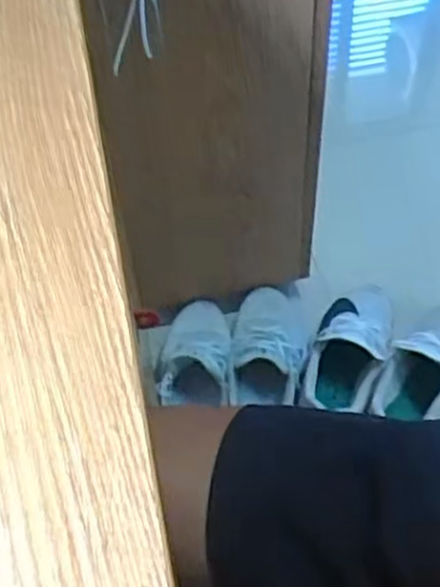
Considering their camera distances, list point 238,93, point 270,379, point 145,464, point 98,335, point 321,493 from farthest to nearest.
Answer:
point 270,379 > point 238,93 > point 321,493 > point 98,335 > point 145,464

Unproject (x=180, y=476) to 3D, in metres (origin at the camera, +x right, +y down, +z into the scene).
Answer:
(-0.024, 0.110, 0.453)

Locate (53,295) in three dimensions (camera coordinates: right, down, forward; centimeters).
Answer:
(-5.6, 0.1, 25.1)

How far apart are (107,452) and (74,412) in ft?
0.056

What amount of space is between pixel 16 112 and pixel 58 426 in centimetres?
15.2

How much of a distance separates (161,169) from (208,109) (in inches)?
4.52

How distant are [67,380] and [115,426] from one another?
0.023m

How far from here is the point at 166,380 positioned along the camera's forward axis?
964 millimetres

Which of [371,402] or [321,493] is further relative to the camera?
[371,402]

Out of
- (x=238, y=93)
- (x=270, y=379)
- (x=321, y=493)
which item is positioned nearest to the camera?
(x=321, y=493)

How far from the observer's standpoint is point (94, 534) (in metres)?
0.203

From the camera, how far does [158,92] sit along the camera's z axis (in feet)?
2.773

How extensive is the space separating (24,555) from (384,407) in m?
0.815

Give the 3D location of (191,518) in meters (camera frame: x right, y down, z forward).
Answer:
(-0.017, 0.131, 0.441)

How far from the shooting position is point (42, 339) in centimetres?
24.2

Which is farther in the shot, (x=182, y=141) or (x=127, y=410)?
(x=182, y=141)

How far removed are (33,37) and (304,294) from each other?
0.819 metres

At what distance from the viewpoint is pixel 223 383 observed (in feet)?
3.261

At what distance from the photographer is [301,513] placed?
43.3 centimetres

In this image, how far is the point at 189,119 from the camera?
88.8 centimetres

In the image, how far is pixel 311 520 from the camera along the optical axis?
16.96 inches

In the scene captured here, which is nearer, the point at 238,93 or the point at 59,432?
the point at 59,432

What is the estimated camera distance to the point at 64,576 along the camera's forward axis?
0.197m
